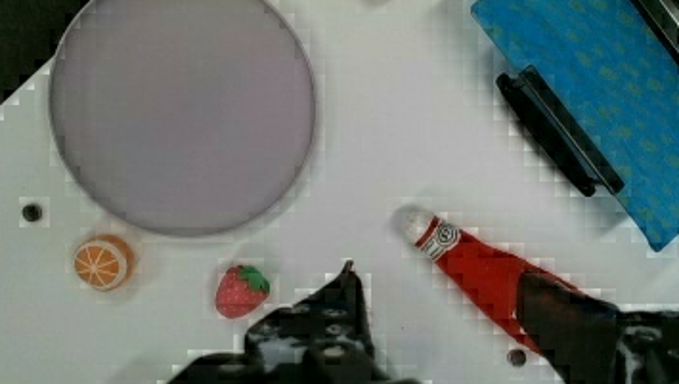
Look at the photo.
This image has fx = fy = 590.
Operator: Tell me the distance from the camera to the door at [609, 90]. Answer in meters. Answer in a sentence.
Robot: From where the picture was taken, the door at [609, 90] is about 0.48 m away.
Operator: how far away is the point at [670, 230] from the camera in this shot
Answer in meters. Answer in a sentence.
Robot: In this image, the depth of the point at [670, 230] is roughly 0.48 m.
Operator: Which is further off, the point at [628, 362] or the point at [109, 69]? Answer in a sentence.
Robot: Of the point at [628, 362] and the point at [109, 69], the camera is farther from the point at [109, 69].
